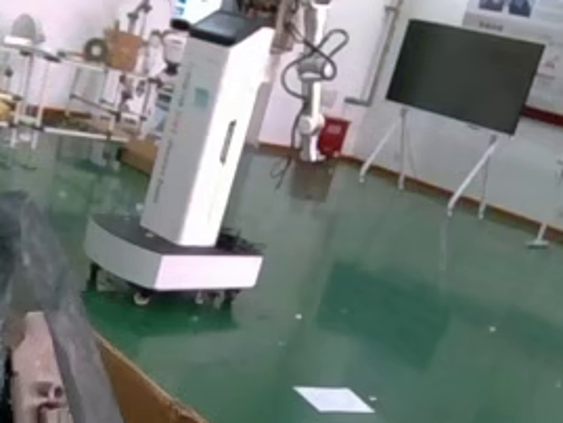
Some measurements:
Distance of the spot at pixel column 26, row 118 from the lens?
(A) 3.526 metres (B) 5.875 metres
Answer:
(B)
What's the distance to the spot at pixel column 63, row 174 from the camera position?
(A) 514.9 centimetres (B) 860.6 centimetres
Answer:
(A)
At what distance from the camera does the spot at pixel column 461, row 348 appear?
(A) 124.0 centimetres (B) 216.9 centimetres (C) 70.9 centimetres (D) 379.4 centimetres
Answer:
(D)
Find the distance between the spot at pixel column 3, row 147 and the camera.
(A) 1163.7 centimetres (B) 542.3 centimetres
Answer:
(B)
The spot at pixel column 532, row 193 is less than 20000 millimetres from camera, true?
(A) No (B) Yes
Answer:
(B)
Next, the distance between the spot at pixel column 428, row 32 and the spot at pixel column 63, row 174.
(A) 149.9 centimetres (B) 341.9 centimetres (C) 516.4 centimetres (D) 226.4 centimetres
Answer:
(B)
